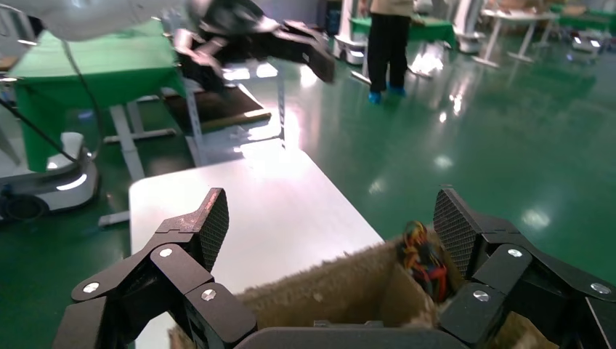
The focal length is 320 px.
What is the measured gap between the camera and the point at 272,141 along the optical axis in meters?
1.849

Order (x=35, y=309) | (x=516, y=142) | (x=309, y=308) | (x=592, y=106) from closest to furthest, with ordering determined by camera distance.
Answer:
(x=309, y=308)
(x=35, y=309)
(x=516, y=142)
(x=592, y=106)

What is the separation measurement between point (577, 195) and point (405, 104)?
5.903ft

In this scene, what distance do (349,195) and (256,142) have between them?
28.75 inches

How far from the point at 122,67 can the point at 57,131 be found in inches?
14.40

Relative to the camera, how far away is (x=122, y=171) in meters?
2.054

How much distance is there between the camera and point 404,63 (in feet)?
11.719

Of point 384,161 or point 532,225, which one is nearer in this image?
point 532,225

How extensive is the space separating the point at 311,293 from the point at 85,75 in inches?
49.64

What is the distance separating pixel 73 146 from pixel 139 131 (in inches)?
25.22

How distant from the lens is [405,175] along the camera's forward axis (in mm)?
2354

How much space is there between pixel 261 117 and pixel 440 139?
1.734 metres

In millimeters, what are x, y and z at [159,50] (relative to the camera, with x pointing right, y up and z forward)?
(-706, 598, 1470)

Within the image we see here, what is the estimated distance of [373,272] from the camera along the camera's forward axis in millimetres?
435

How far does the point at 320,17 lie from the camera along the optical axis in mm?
6316

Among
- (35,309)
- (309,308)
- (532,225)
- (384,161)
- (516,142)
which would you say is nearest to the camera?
(309,308)

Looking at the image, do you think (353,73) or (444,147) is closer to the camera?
(444,147)

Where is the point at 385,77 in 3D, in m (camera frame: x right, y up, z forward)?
(0.829, 1.121, 3.510)

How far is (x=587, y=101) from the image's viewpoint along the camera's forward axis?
389.8cm

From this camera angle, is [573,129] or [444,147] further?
[573,129]

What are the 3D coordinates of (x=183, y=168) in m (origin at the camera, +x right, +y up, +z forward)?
(-0.855, 0.068, 2.127)

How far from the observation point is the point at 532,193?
7.358ft

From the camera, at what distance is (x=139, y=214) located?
33.53 inches
